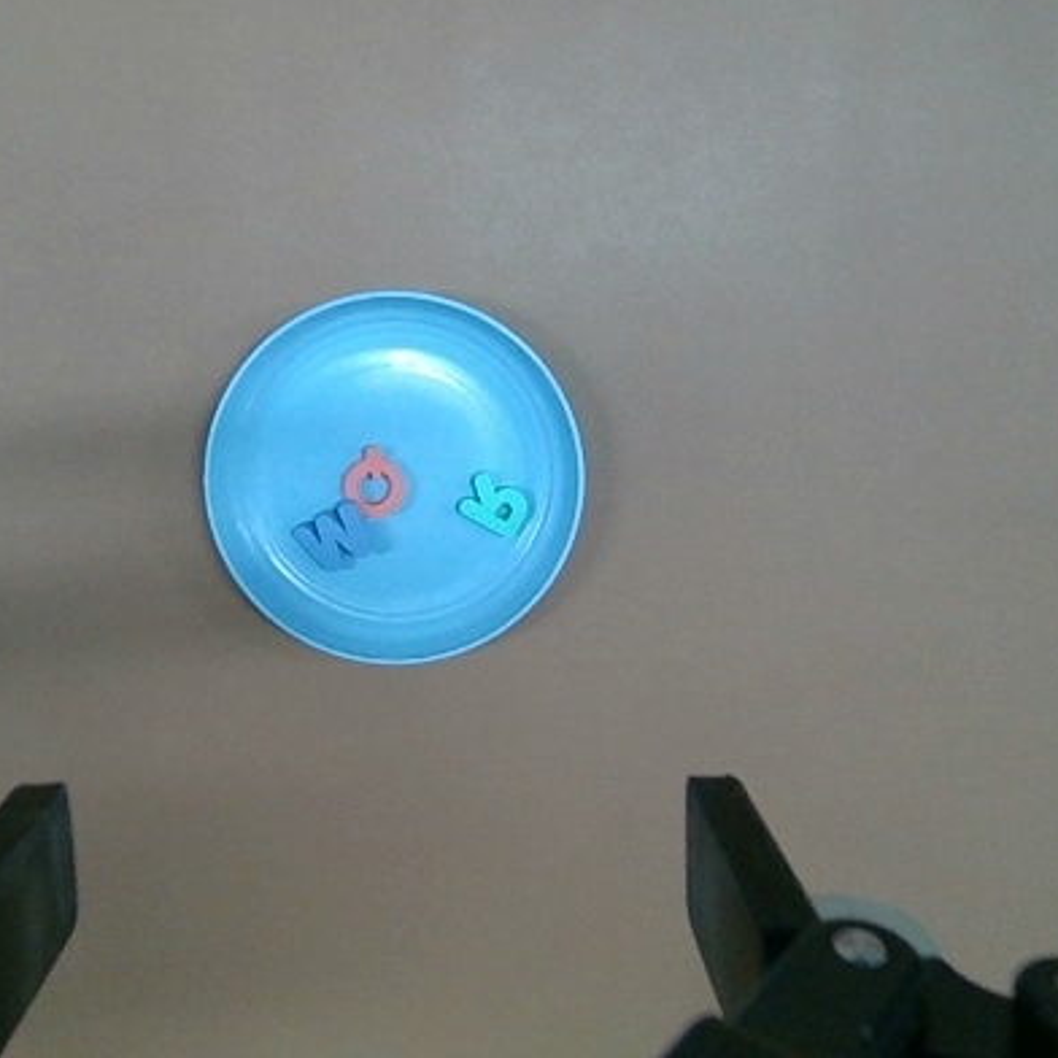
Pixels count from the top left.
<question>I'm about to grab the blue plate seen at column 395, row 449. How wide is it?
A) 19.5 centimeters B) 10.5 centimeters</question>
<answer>A</answer>
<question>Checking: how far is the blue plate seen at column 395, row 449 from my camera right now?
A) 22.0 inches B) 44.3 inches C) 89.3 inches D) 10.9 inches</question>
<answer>A</answer>
